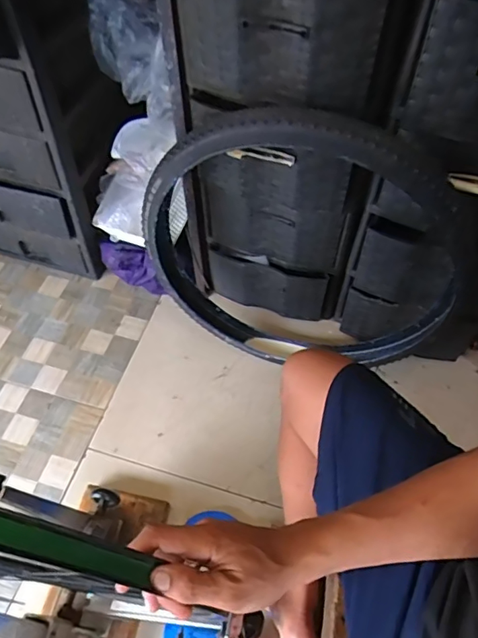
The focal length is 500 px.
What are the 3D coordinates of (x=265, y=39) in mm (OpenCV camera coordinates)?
(40, -410, 748)

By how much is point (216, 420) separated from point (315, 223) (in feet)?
1.70

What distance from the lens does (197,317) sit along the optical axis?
1.20 metres

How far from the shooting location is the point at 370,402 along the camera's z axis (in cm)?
67.5

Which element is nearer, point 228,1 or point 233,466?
point 228,1

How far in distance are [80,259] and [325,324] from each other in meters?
0.69

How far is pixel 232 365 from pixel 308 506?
0.55 meters

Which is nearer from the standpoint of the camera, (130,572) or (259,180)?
(130,572)

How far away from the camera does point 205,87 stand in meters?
0.85

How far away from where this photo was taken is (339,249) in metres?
1.09

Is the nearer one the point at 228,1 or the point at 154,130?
the point at 228,1

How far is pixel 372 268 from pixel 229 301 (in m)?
0.45

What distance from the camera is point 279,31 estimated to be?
731mm

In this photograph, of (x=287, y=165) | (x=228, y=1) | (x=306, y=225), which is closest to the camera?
(x=228, y=1)

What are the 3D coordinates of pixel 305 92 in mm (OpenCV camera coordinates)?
(105, -350, 784)

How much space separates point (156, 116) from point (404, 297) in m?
0.68

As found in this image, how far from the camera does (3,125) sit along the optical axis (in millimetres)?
1091

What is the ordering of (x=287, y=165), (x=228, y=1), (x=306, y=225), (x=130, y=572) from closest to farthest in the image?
(x=130, y=572)
(x=228, y=1)
(x=287, y=165)
(x=306, y=225)

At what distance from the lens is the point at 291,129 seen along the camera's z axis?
0.76 m

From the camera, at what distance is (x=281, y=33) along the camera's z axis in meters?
0.73

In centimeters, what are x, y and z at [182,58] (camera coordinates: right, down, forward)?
(-9.1, -42.6, 83.7)

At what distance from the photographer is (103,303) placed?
139.7 cm

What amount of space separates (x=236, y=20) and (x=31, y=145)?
1.904 feet
